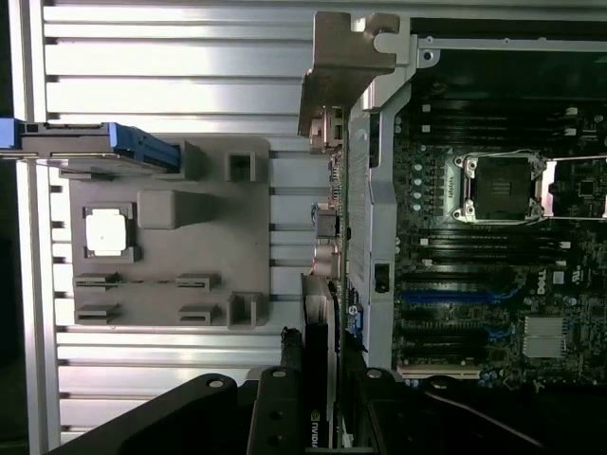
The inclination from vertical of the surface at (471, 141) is 87 deg.
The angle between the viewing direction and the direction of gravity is 3 deg.
